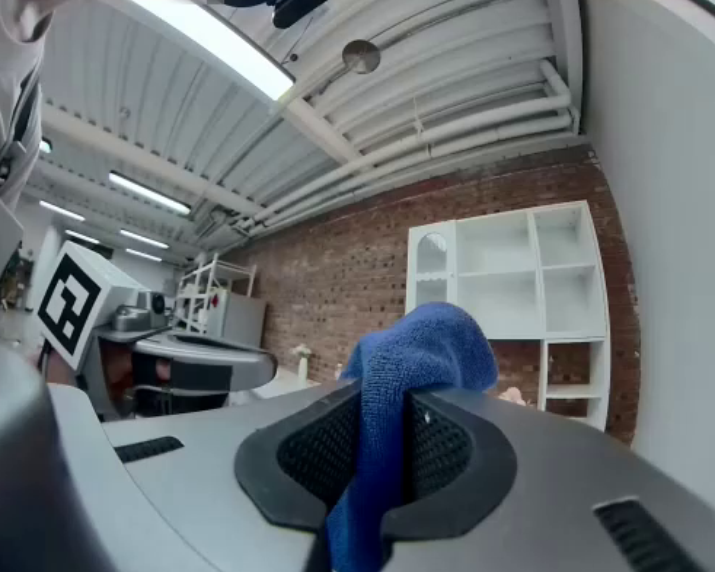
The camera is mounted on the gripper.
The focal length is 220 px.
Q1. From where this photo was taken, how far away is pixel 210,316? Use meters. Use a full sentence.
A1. The depth of pixel 210,316 is 2.52 meters.

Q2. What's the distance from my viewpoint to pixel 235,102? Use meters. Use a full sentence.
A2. Looking through the camera, pixel 235,102 is about 1.42 meters away.

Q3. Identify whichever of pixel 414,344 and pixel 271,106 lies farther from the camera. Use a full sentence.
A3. Between pixel 271,106 and pixel 414,344, the one that lies farther from the camera is pixel 271,106.

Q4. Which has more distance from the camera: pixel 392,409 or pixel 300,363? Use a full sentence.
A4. Looking at pixel 300,363 and pixel 392,409, the one further back is pixel 300,363.

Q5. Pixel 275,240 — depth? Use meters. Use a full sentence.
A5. The estimated depth of pixel 275,240 from the camera is 3.09 meters.

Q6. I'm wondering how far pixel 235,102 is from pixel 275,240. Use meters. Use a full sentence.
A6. The actual distance between pixel 275,240 and pixel 235,102 is close to 1.90 meters.

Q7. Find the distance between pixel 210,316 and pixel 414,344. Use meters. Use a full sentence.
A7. The distance of pixel 210,316 from pixel 414,344 is about 3.07 meters.

